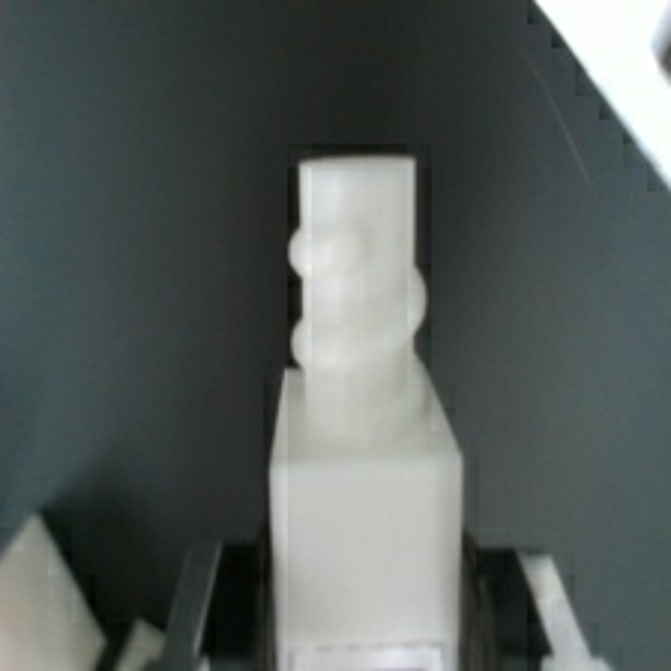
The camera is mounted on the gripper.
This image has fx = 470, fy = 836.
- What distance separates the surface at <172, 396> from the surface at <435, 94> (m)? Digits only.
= 0.086
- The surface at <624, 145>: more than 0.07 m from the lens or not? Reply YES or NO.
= YES.
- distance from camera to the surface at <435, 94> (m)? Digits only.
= 0.121
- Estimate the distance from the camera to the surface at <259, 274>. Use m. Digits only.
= 0.129
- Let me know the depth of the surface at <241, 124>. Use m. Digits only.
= 0.123
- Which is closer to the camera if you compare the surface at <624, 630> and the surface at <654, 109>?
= surface at <654, 109>
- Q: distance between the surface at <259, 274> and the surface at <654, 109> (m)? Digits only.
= 0.106
